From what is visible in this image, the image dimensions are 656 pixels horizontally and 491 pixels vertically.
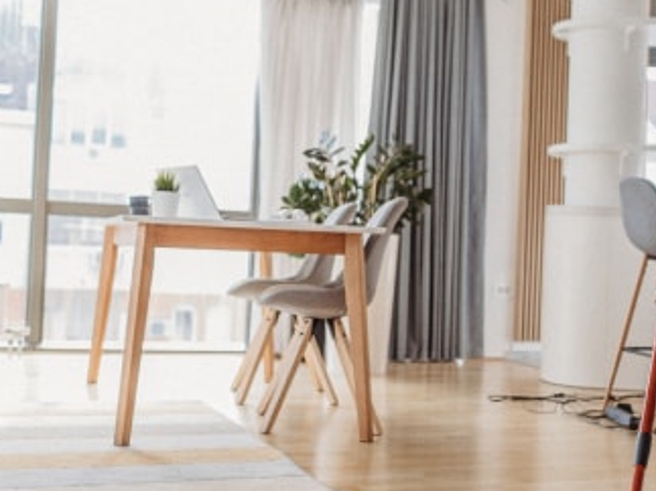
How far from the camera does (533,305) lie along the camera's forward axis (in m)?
6.80

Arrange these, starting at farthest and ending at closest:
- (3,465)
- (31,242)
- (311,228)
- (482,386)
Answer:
(31,242) > (482,386) > (311,228) > (3,465)

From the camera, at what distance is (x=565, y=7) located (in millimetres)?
6818

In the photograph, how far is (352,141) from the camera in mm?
6541

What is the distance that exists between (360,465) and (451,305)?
3552 millimetres

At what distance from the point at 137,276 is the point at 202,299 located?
3428 millimetres

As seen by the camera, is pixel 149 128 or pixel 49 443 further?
pixel 149 128

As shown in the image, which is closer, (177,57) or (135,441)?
(135,441)

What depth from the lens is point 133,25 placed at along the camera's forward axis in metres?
6.43

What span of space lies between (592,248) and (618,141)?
609mm

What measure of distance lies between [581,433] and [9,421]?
78.7 inches

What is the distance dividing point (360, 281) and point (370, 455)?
57 centimetres

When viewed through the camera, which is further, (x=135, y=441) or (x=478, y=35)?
(x=478, y=35)

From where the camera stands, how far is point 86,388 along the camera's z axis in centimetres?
447

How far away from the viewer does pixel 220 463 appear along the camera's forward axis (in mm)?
2915

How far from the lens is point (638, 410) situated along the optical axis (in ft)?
14.2

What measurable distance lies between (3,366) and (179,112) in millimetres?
2027

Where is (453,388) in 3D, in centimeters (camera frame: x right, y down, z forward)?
(61, 69, 499)

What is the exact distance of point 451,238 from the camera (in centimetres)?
649

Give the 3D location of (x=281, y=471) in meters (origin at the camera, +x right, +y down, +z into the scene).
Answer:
(-0.13, 0.62, 2.83)

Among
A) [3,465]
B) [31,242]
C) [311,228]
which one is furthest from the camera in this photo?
[31,242]

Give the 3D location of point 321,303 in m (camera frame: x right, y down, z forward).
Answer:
(-0.02, 0.19, 3.49)

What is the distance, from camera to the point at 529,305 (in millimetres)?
6788
